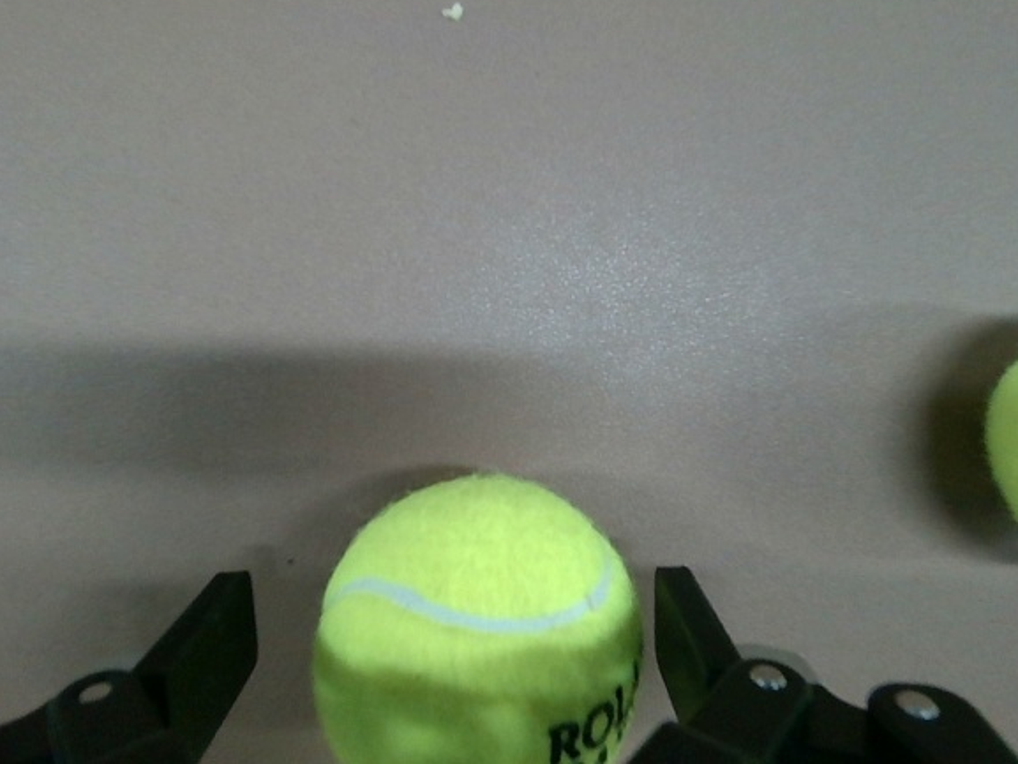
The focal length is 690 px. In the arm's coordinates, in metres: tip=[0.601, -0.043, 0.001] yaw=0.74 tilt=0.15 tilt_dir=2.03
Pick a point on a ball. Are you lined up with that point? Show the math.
Ball: at (482, 616)
Going straight down, the gripper lands at: (456, 591)
Gap right in the image ~ 0.006 m
Gap up in the image ~ 0.012 m, after correcting for the viewing angle (in raw pixels, the point is below the landing spot)
Image right, in the arm's axes = (cos(yaw), sin(yaw)) = (cos(0.74), sin(0.74)) = (0.738, 0.674)
Image up, in the arm's axes = (-sin(yaw), cos(yaw)) = (-0.674, 0.738)
Move = gap right * image right + gap up * image up = 0.006 * (0.738, 0.674) + 0.012 * (-0.674, 0.738) = (-0.004, 0.013) m
Goal = tip + move = (0.601, -0.043) + (-0.004, 0.013) = (0.597, -0.030) m
Distance to move = sqrt((-0.004)**2 + 0.013**2) = 0.014 m
Lined up (within 0.02 m)? 0.014 < 0.02, so yes
